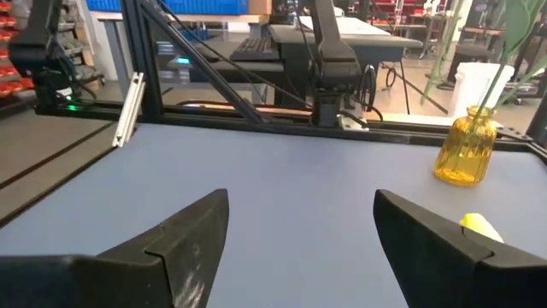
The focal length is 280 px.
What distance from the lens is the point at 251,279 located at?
259mm

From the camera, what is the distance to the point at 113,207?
34.2 centimetres

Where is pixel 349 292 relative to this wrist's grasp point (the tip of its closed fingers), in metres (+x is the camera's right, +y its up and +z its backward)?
(0.055, -0.107, -0.141)

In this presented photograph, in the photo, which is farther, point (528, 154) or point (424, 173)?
point (528, 154)

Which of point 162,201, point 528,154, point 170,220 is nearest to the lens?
point 170,220

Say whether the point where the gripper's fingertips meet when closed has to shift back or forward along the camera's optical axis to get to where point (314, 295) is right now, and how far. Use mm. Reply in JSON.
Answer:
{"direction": "forward", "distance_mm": 137}

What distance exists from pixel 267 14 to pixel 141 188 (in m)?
2.105

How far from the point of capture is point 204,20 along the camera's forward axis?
1837 millimetres

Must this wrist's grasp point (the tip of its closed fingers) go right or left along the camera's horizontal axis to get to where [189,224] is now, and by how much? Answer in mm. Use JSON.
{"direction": "left", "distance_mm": 34}

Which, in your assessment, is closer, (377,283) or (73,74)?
(377,283)

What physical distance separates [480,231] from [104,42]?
418.7cm

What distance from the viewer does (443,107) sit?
3.273m

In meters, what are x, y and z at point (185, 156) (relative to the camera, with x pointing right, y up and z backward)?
(-0.152, -0.004, -0.457)

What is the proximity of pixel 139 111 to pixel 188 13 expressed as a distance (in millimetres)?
1540

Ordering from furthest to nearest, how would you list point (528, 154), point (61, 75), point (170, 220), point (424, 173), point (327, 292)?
point (61, 75)
point (528, 154)
point (424, 173)
point (327, 292)
point (170, 220)

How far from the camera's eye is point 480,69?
2.587 meters

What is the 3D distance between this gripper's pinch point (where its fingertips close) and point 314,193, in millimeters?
276

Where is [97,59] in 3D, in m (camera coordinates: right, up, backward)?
(-2.309, 1.224, -3.497)

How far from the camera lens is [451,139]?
0.402 m

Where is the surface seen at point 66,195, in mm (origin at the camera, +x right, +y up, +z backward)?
(-280, -54, -361)

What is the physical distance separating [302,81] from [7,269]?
867 millimetres

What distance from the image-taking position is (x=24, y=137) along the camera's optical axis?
233.7cm

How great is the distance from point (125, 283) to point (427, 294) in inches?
2.91

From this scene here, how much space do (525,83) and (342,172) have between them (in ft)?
14.358

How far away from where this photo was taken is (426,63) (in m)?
4.590

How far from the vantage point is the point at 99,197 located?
359 millimetres
